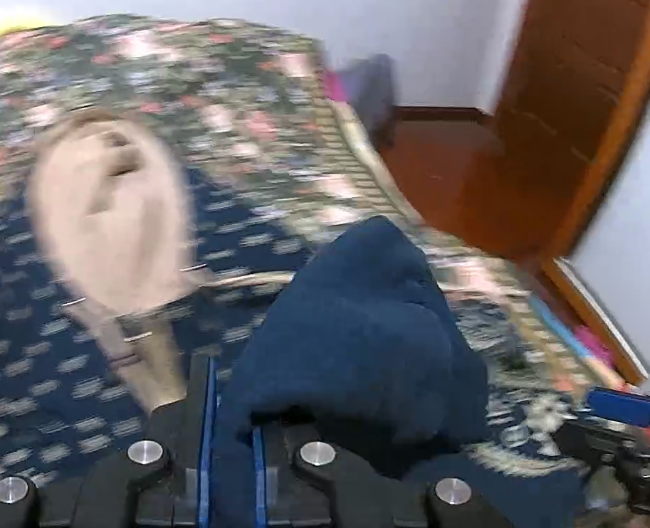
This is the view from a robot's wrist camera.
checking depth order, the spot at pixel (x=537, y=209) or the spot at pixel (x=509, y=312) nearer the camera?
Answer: The spot at pixel (x=509, y=312).
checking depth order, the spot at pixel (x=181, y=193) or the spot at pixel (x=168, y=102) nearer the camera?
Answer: The spot at pixel (x=181, y=193).
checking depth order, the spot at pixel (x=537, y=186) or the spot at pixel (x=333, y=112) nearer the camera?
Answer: The spot at pixel (x=333, y=112).
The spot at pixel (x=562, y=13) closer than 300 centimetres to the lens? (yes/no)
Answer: Yes.
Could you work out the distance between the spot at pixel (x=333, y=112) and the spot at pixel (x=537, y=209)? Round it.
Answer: Approximately 134 centimetres.
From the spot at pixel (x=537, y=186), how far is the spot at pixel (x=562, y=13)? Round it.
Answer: Approximately 83 centimetres.
